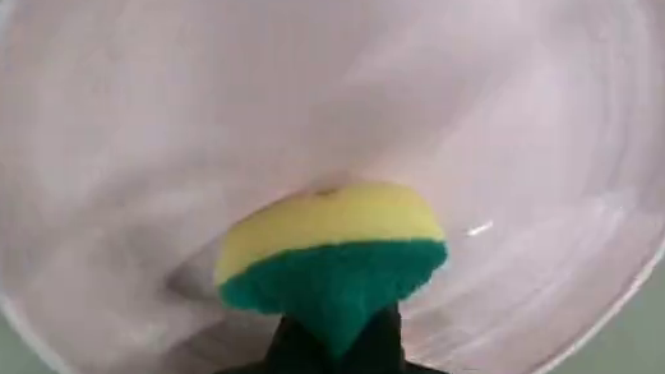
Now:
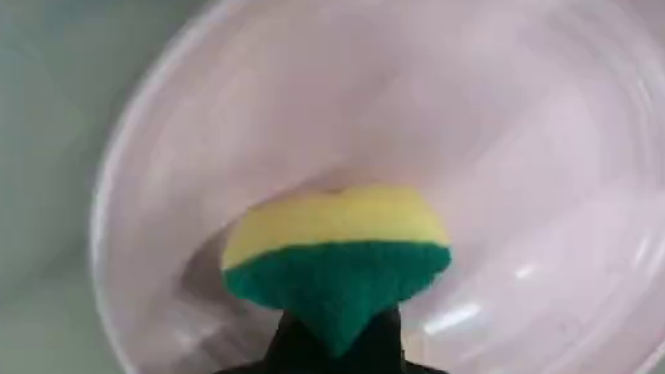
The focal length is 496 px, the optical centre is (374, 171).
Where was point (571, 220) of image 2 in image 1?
[532, 173]
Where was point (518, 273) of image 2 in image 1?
[475, 228]
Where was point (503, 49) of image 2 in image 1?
out of view
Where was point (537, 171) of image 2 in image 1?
[501, 117]
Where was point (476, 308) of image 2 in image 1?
hidden
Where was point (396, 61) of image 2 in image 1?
out of view
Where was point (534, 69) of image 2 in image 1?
[503, 0]
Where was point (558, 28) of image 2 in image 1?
out of view
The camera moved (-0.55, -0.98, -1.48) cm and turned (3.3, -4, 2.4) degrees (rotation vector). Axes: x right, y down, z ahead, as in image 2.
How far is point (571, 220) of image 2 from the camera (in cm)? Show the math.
Same point in image 1: (532, 173)
Lens distortion: small
Corrected for the turn = (532, 173) rotated by (-3.3, 4, -2.4) degrees = (572, 194)
Shift in y = 194 - 220 = -26 px
Pixels from centre = 194 - 171 = 23 px
Depth = (focal length × move down - pixels from centre × move ahead) / shift = (496 × (-0.98) - 23 × (-1.48)) / (-26) = (-486.08 - (-34.04)) / (-26) = -452.04 / (-26) = 17.4 cm
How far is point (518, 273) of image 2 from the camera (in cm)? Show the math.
Same point in image 1: (475, 228)
Lens distortion: small
Corrected for the turn = (475, 228) rotated by (-3.3, 4, -2.4) degrees = (516, 253)
Shift in y = 253 - 273 = -20 px
Pixels from centre = 253 - 171 = 82 px
Depth = (focal length × move down - pixels from centre × move ahead) / shift = (496 × (-0.98) - 82 × (-1.48)) / (-20) = (-486.08 - (-121.36)) / (-20) = -364.72 / (-20) = 18.2 cm
